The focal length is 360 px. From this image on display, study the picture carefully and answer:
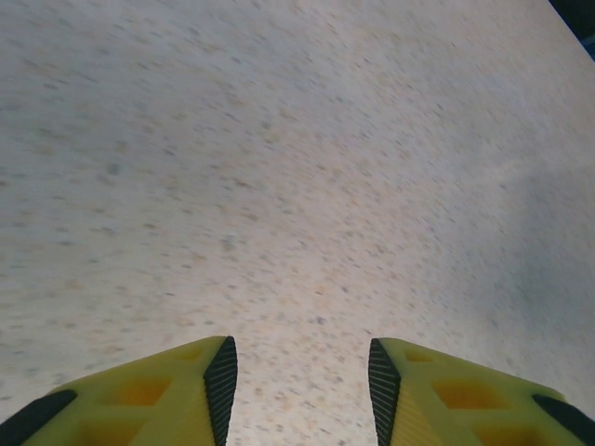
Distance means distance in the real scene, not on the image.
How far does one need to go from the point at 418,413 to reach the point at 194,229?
14.2 cm

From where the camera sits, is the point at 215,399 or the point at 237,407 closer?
the point at 215,399

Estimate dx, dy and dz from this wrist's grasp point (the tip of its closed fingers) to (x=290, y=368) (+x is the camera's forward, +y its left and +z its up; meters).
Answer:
(0.107, 0.005, -0.047)

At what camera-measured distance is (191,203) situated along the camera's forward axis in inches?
7.09

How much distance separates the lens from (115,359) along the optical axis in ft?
0.508

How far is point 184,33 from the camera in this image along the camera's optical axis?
0.188m

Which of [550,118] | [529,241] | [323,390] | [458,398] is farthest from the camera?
[550,118]

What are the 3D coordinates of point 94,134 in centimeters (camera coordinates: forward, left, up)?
(16.0, 9.0, 3.9)

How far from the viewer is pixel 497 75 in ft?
1.190

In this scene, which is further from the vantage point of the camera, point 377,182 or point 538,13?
point 538,13

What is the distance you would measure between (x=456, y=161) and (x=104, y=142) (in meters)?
0.267

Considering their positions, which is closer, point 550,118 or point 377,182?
point 377,182

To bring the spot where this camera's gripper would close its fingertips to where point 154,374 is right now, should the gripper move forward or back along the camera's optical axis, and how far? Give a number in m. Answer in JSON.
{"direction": "back", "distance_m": 0.023}

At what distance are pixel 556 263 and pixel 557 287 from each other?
0.085 feet

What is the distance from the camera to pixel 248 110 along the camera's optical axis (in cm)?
20.3

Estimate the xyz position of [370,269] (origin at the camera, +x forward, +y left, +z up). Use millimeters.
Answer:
(240, -48, -31)

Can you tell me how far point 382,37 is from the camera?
27.2 cm

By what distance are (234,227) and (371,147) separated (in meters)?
0.118

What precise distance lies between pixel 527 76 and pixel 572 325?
0.919ft

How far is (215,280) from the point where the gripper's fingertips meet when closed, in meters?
0.099

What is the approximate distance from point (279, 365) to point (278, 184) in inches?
3.96

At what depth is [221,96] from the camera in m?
0.196

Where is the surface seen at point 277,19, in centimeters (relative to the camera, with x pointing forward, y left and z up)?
(22.1, 1.2, 12.5)

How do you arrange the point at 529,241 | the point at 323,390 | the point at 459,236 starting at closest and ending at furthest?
the point at 323,390
the point at 459,236
the point at 529,241

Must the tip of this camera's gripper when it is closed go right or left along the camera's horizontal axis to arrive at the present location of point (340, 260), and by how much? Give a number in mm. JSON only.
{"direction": "right", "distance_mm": 26}

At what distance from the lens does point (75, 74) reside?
0.519 feet

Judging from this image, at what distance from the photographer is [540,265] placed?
14.53 inches
